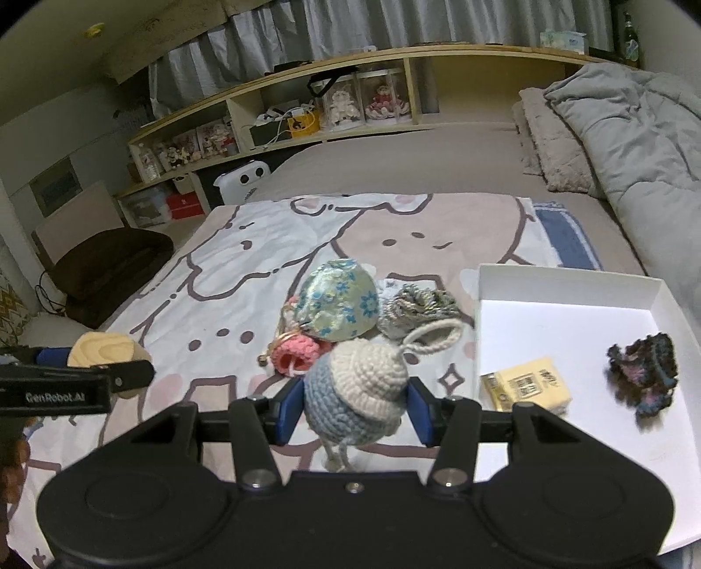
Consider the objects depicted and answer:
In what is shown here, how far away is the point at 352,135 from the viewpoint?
1.056 metres

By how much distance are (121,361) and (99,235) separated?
51.10 inches

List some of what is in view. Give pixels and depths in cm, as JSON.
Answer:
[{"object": "floral pouch", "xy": [342, 304], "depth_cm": 34.2}, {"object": "white box", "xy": [570, 280], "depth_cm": 32.9}, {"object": "crocheted ball", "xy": [353, 390], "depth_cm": 11.8}]

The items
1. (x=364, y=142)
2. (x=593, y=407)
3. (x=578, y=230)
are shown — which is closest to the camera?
(x=593, y=407)

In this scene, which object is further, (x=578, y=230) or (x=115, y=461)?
(x=578, y=230)

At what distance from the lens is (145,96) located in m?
1.814

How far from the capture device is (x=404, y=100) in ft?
3.190

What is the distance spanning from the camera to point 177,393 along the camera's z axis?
0.341 metres

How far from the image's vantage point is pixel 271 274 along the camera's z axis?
0.502 metres

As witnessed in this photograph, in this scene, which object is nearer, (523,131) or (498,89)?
(523,131)

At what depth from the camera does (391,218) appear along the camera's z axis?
56.6 centimetres

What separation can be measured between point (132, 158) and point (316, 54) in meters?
1.142

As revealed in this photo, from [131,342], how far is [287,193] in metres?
0.654

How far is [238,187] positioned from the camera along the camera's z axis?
1.096 metres

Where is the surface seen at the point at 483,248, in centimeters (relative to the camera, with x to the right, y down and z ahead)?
(18.8, -8.2, 45.8)

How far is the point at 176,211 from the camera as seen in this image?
1481 millimetres

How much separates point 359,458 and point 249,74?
5.259 feet

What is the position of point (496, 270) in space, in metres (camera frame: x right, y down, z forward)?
(0.160, -0.038, 0.351)
